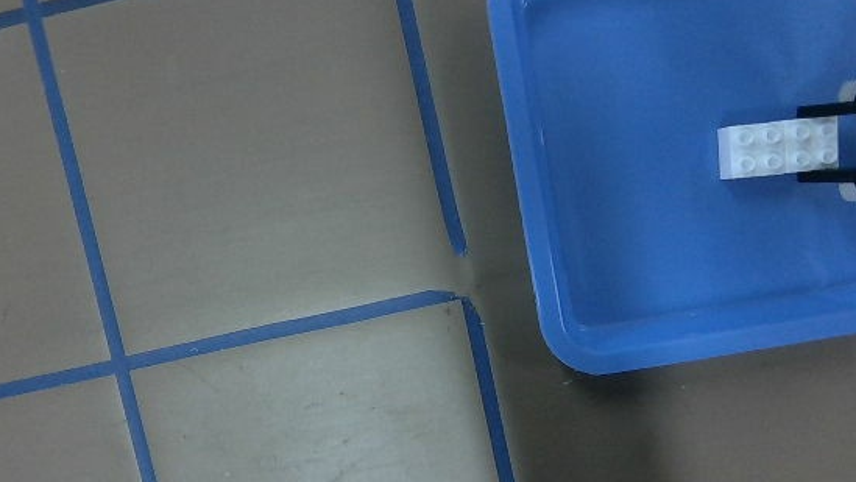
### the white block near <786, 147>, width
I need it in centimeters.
It's about 3.1 centimeters across.

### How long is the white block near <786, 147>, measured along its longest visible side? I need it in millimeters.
I make the white block near <786, 147> about 69 millimeters.

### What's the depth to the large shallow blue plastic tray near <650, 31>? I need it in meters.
I'd estimate 0.456 meters.

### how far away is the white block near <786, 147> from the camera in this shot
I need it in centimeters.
The camera is 43.8 centimeters from the white block near <786, 147>.

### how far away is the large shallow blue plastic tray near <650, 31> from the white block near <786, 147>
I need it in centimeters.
The distance is about 10.9 centimeters.

